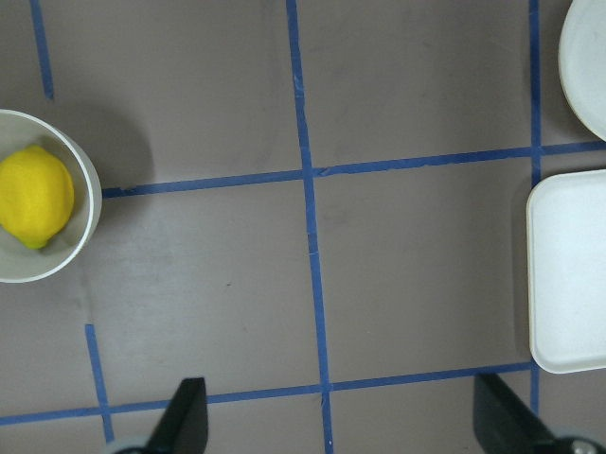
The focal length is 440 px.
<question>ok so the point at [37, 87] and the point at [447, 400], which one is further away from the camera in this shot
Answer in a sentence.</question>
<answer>I'd go with the point at [447, 400].</answer>
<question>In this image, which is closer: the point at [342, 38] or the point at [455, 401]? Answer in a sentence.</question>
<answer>The point at [342, 38] is closer to the camera.</answer>
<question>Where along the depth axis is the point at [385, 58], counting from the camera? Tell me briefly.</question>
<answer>Roughly 432 mm from the viewpoint.</answer>
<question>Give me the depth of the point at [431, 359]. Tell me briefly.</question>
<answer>Roughly 489 mm from the viewpoint.</answer>
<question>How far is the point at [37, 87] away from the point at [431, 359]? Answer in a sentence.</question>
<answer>It comes to 495 mm.</answer>
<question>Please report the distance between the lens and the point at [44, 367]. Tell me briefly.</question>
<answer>Roughly 476 mm.</answer>
